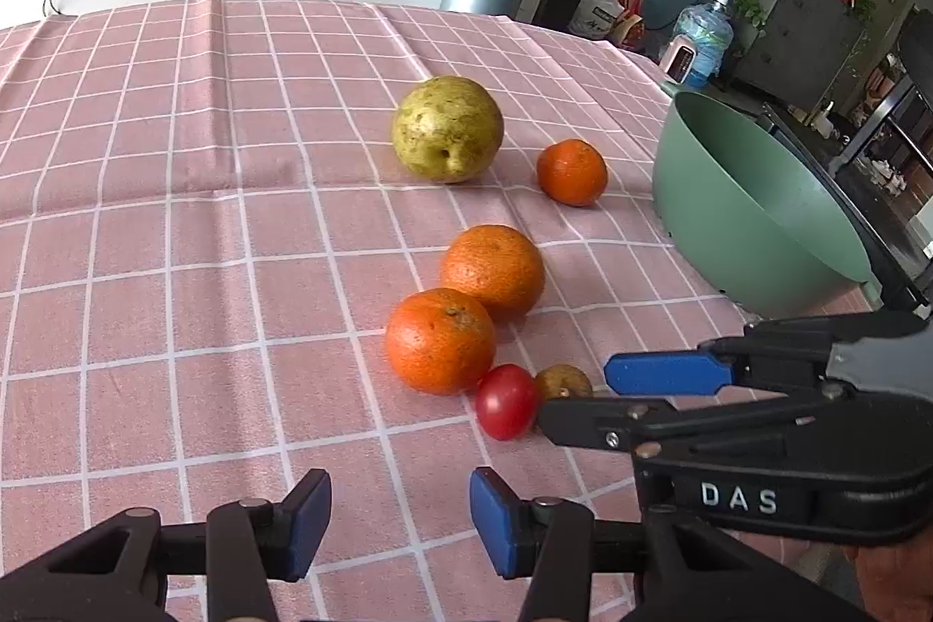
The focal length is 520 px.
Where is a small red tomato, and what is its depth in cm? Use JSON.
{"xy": [507, 401], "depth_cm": 19.8}
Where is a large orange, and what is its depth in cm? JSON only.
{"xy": [441, 345], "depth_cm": 19.1}
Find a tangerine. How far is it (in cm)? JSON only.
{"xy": [572, 175], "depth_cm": 29.8}
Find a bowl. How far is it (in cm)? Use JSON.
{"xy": [739, 206], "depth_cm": 24.7}
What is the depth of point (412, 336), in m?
0.194
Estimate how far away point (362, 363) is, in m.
0.219
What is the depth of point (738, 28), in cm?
184.6
